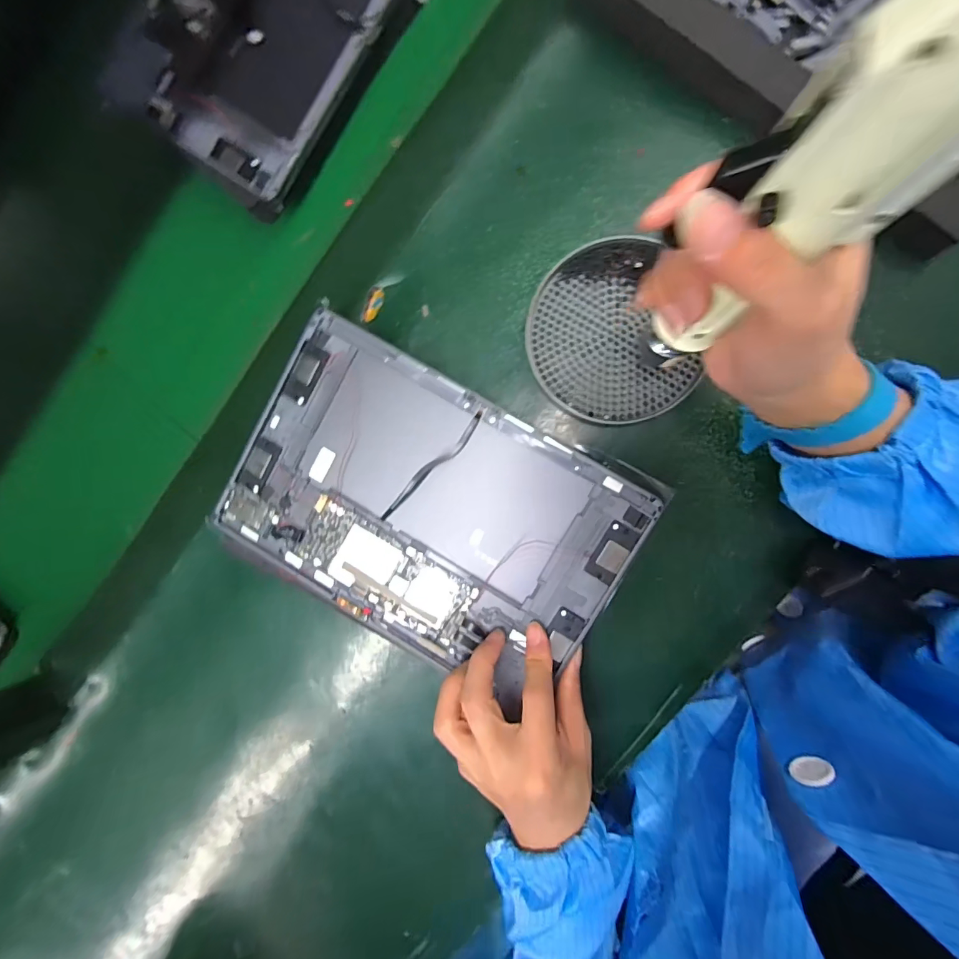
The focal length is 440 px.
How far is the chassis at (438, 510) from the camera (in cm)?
29.1
